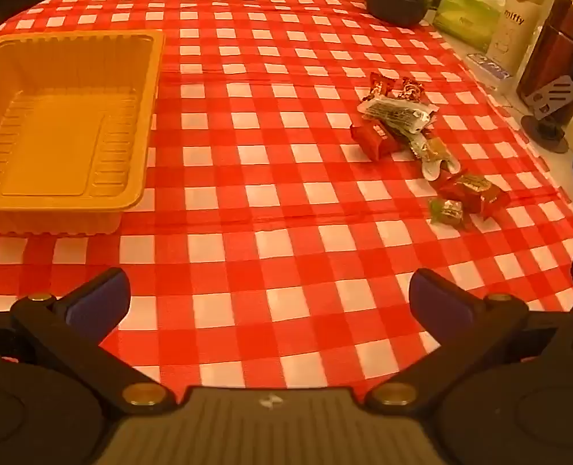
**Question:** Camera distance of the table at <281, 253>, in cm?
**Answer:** Looks like 34.8 cm.

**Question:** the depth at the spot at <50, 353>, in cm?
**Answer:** Maybe 7.3 cm.

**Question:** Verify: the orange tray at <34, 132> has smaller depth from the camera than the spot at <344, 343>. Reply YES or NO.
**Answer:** NO

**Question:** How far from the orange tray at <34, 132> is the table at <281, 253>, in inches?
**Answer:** That's roughly 11.4 in.

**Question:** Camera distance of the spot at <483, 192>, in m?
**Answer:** Depth: 0.389 m.

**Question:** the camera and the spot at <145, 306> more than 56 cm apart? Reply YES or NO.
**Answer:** NO

